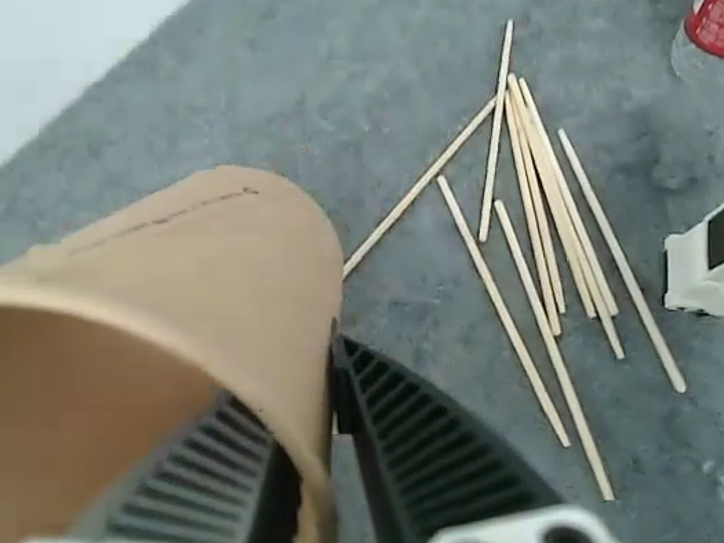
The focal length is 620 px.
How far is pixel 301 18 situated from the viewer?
1.647ft

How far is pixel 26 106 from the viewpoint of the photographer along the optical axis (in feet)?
1.553

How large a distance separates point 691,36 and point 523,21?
4.93 inches

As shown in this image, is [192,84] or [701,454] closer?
[701,454]

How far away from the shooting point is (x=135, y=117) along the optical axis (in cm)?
46.7

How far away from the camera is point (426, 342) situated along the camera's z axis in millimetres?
370

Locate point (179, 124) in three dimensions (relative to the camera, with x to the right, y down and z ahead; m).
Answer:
(-0.133, -0.108, 0.462)

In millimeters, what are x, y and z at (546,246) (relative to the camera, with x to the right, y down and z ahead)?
(120, -16, 397)

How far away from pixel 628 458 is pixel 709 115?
25.7 cm

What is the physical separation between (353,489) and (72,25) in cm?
38.8

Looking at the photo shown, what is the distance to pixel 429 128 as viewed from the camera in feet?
1.464

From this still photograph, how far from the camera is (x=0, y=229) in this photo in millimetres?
432

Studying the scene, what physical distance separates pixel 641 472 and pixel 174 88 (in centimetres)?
40.9

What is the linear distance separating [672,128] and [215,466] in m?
0.435

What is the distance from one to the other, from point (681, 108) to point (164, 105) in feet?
1.242

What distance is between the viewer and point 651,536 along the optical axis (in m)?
0.317

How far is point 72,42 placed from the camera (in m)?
0.475

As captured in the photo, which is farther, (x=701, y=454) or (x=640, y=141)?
(x=640, y=141)

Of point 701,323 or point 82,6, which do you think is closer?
point 701,323

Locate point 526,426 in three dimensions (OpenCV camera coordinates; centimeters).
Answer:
(9.2, 8.7, 34.7)

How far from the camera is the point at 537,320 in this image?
0.377m
